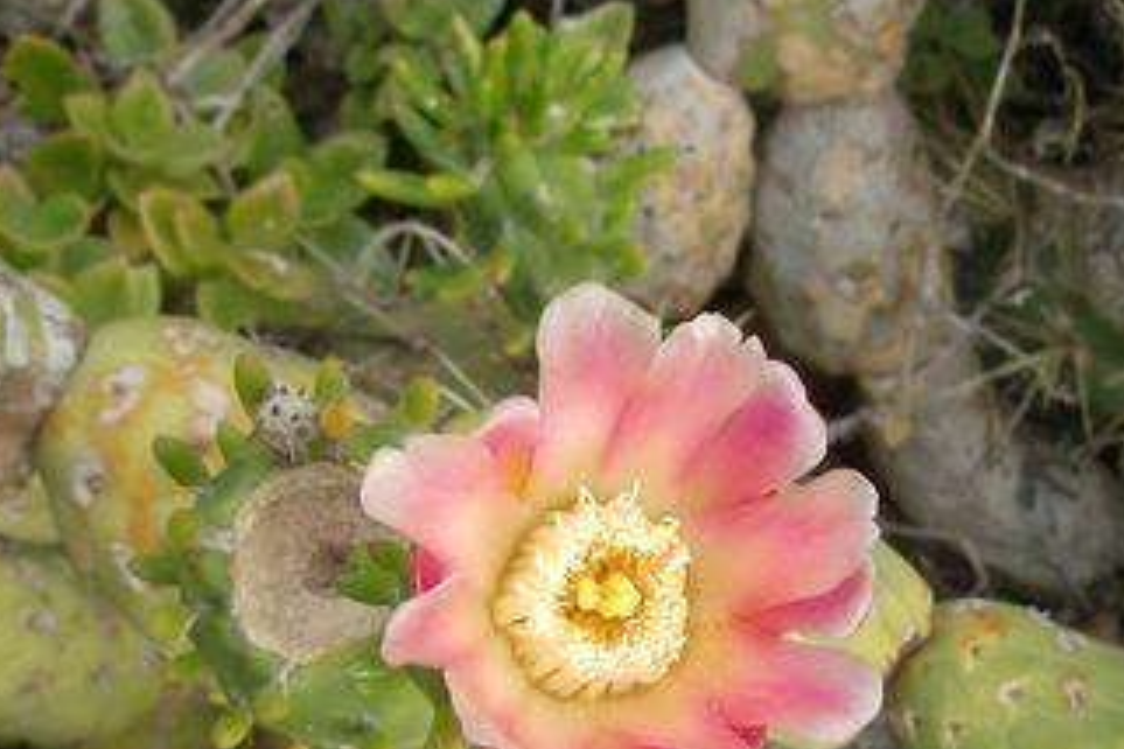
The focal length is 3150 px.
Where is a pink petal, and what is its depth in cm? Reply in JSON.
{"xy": [586, 383], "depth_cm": 32.8}
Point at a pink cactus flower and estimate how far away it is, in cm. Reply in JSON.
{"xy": [635, 572], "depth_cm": 33.6}
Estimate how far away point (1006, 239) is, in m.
0.545
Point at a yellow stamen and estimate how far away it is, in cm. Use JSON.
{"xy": [597, 600], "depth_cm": 33.4}
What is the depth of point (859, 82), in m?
0.490
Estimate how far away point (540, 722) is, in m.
0.332
